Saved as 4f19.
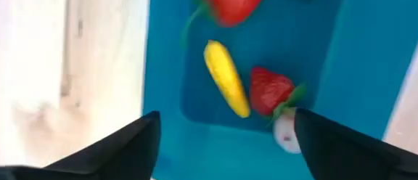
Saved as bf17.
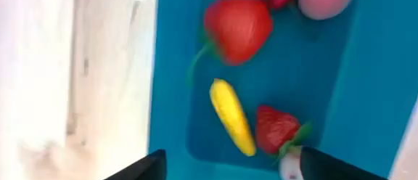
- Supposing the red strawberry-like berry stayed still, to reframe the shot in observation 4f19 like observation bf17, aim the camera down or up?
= up
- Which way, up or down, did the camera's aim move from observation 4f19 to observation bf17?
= up
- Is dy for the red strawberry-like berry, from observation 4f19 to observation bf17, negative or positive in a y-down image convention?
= positive
